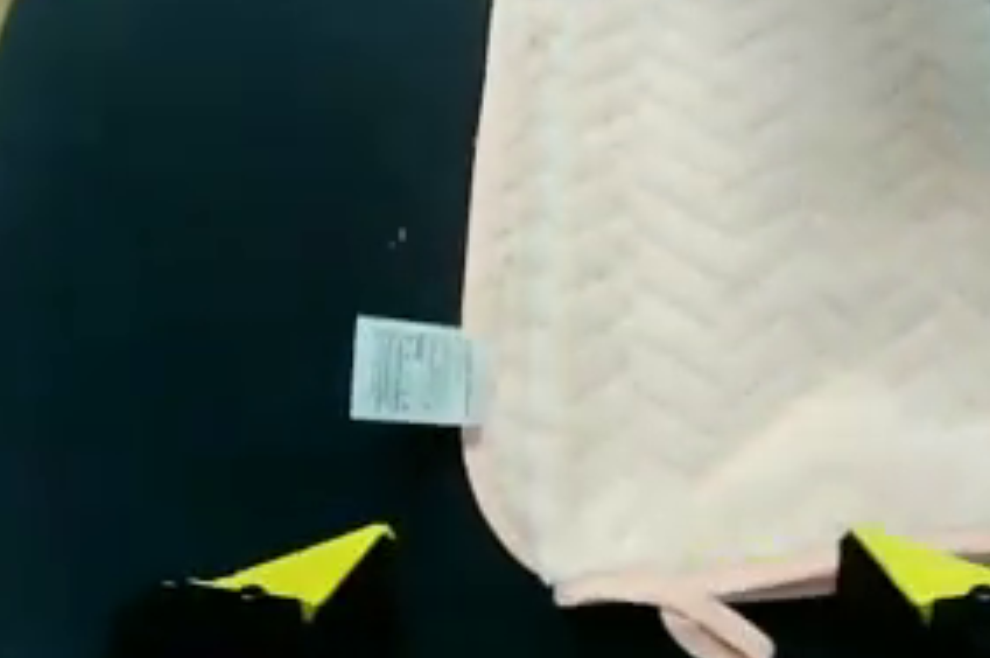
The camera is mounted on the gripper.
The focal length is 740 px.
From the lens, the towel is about twenty-four centimetres away.
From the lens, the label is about twenty-two centimetres away.
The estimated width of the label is four centimetres.
